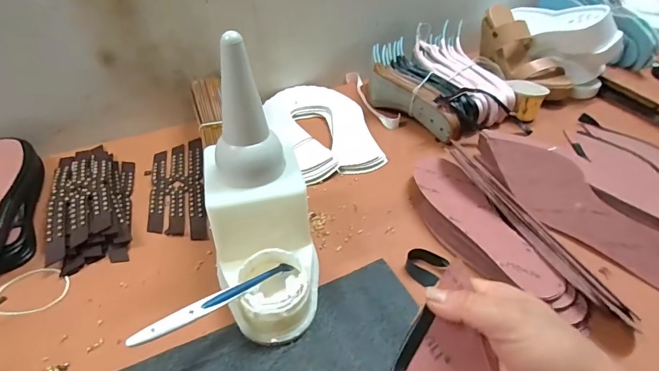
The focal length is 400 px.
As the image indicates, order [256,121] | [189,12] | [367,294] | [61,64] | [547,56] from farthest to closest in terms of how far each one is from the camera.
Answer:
[547,56] → [189,12] → [61,64] → [367,294] → [256,121]

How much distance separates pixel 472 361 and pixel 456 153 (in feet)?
1.019

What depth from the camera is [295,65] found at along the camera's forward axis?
72.5cm

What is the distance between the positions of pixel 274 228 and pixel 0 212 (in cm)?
32.2

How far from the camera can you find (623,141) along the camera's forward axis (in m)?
0.632

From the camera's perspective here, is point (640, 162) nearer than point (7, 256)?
No

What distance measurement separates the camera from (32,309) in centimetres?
42.0

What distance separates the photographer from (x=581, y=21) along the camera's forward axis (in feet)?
2.307

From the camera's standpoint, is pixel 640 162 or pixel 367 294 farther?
pixel 640 162

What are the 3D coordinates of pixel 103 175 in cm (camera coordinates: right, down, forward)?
(-30.3, -1.3, 53.8)

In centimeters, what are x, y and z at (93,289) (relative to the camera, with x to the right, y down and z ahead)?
(-25.7, 11.3, 43.6)

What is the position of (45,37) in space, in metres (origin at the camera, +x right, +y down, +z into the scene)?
(-0.369, -0.193, 0.523)

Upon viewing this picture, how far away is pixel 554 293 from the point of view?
16.08 inches

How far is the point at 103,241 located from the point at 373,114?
1.472ft

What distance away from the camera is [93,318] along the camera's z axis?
1.357 feet

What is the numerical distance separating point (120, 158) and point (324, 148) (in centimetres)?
30.9

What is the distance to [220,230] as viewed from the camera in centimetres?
39.7

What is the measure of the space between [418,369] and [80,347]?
1.078 ft

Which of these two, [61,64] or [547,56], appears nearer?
[61,64]

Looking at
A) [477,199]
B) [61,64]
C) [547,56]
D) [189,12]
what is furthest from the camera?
[547,56]

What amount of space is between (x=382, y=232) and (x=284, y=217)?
5.70 inches

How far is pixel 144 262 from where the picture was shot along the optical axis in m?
0.467

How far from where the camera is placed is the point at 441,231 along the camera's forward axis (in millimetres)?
488
